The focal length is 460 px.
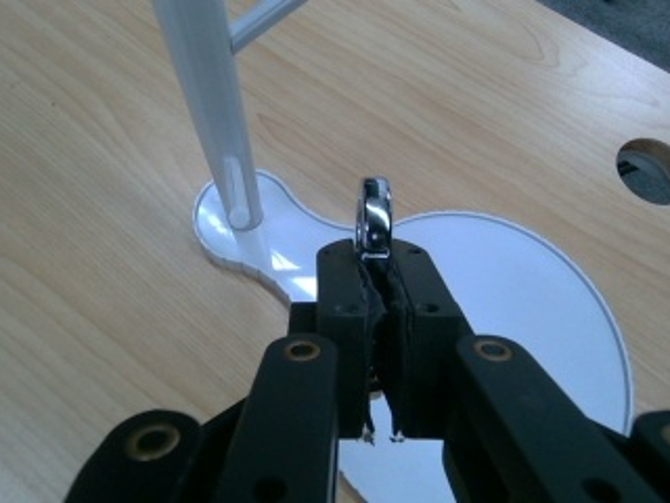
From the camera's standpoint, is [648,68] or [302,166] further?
[648,68]

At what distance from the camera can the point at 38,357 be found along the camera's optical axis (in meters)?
0.234

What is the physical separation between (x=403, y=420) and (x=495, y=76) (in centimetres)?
29.8

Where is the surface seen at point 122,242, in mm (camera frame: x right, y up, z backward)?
(-122, 5, -258)

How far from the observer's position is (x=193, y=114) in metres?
0.161

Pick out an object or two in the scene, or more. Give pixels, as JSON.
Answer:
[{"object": "small silver ring", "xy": [373, 216]}, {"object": "thin branch", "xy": [269, 15]}]

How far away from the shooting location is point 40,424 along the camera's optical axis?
8.77 inches

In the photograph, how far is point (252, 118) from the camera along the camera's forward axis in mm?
292

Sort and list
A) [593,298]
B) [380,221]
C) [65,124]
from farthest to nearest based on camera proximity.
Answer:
[65,124] → [593,298] → [380,221]

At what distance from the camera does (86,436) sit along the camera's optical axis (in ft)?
0.729

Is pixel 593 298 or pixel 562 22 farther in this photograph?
pixel 562 22

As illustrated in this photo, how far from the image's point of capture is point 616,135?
0.308 meters

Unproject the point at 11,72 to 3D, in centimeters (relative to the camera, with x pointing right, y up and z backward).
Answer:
(-21.2, 11.7, -29.3)

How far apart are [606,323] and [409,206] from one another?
0.412 feet

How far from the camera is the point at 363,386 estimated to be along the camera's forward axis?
80 mm

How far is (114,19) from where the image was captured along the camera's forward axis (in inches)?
12.30

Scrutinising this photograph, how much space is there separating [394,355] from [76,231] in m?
0.238

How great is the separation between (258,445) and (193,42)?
11.7 centimetres
